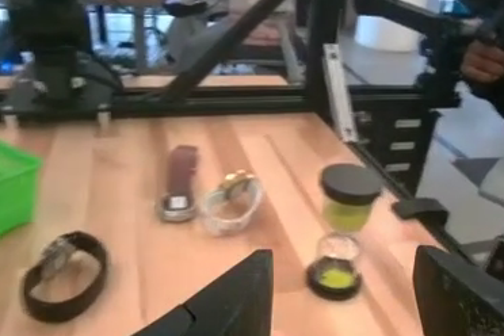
Question: Which way should I jog the tool to line it up with the small hourglass seen at [350, 182], left or right?
Answer: Right.

Question: How far forward along the approach axis does the small hourglass seen at [350, 182] sit relative to the gripper's fingertips?
Answer: 20.0 cm.

